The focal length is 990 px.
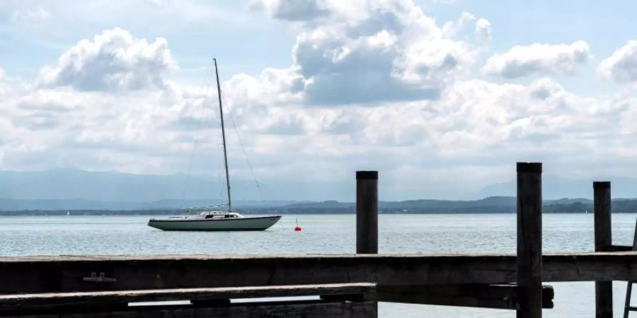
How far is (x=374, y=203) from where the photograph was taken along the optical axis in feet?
42.2

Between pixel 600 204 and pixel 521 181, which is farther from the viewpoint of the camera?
pixel 600 204

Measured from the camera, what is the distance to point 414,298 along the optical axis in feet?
37.9

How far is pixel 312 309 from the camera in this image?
9.03 metres

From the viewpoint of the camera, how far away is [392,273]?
10.8m

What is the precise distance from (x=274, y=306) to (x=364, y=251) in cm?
428

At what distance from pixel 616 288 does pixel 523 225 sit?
30771 millimetres

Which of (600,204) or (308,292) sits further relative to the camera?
(600,204)

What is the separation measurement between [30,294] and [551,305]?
19.7 ft

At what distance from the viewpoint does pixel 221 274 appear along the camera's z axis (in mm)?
9961

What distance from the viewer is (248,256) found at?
33.5 feet

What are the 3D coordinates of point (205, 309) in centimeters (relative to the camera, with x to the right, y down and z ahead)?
(-98, 131, 864)

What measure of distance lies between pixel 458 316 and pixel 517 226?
665 inches

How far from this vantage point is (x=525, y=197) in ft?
36.9

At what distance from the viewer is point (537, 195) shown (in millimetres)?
11289

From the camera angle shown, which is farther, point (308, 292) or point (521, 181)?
point (521, 181)

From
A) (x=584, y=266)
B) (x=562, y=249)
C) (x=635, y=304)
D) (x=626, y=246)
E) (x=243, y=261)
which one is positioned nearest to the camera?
(x=243, y=261)

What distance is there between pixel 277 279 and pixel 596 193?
9.11m

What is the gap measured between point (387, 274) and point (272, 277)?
1350mm

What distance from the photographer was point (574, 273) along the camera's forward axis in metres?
11.9

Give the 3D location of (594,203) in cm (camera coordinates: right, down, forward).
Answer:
(493, 80, 1775)

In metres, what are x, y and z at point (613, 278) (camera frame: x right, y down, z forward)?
(3.58, 1.46, 12.06)

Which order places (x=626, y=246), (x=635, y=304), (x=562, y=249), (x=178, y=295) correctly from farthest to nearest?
(x=562, y=249)
(x=635, y=304)
(x=626, y=246)
(x=178, y=295)
